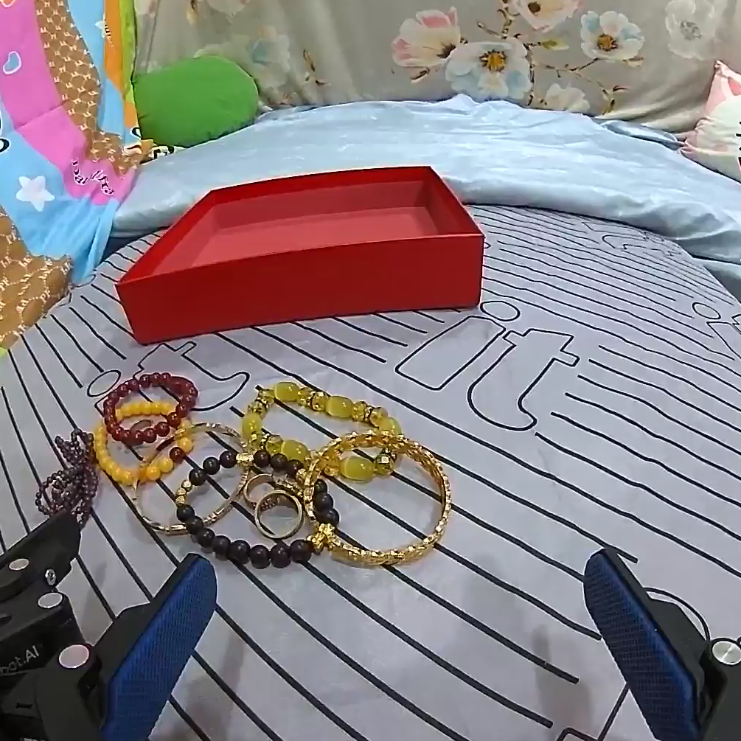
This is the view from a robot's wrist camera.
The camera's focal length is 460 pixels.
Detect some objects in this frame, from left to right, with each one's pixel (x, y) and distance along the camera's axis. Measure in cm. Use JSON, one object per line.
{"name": "dark red bead bracelet", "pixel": [181, 387], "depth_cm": 23.5}
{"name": "green cushion", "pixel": [197, 99], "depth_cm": 78.8}
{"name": "black bead bracelet", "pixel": [280, 555], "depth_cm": 16.2}
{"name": "gold bangle", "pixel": [325, 534], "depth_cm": 16.8}
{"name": "gold bangle", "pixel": [355, 467], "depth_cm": 19.1}
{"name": "red box", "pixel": [366, 241], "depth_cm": 24.6}

